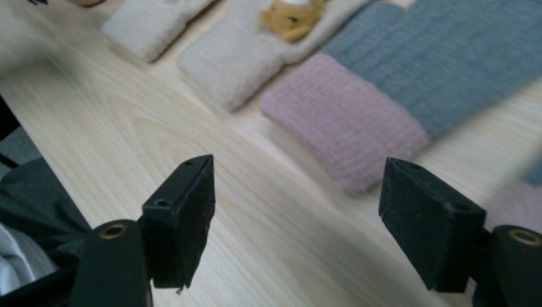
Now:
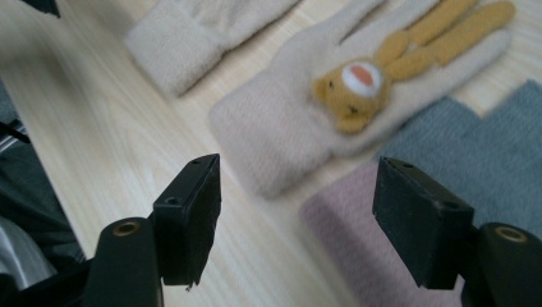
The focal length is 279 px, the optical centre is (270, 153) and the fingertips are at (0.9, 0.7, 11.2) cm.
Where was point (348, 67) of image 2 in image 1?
out of view
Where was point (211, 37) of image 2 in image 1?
[174, 9]
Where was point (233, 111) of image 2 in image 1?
[197, 52]
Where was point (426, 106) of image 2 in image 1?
[356, 9]
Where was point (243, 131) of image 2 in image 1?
[206, 62]
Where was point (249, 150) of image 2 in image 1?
[212, 71]
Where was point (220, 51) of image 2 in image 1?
[183, 19]
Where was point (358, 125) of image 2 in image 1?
[301, 32]
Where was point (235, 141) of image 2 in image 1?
[200, 70]
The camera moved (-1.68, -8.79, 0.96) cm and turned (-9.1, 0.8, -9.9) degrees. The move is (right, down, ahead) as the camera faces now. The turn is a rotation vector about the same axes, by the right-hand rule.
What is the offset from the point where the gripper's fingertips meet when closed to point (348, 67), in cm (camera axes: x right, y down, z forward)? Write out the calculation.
Match in image 1: out of view, so can't triangulate
Depth by eye ≈ 16.1 cm
Right of the camera = (x - centre x) · depth / focal length = (348 - 270) · 16.1 / 279 = 4.5 cm
Down from the camera = (y - centre y) · depth / focal length = (67 - 153) · 16.1 / 279 = -5.0 cm
From the fingertips = (right, down, depth) - fingertips = (4.5, -5.0, 16.1) - (0.9, 0.7, 11.2) = (3.6, -5.7, 4.9) cm
Between the fingers? no
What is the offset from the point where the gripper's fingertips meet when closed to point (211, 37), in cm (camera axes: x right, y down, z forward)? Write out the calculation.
Match in image 1: (174, 9)
Lens distortion: small
Corrected for the turn = (174, 9) rotated by (9.1, -0.8, 9.9) degrees = (192, -71)
Disparity in y = -71 - 37 = -108 px
Pixels from centre = -71 - 153 = -224 px
Depth = (focal length · move down - pixels from centre · move ahead) / disparity = (279 · (-8.79) - (-224) · 0.96) / (-108) = (-2452.41 - (-215.04)) / (-108) = -2237.37 / (-108) = 20.7 cm
Right of the camera = (x - centre x) · depth / focal length = (211 - 270) · 20.7 / 279 = -4.4 cm
Down from the camera = (y - centre y) · depth / focal length = (37 - 153) · 20.7 / 279 = -8.6 cm
From the fingertips = (right, down, depth) - fingertips = (-4.4, -8.6, 20.7) - (0.9, 0.7, 11.2) = (-5.3, -9.3, 9.5) cm
Between the fingers? no
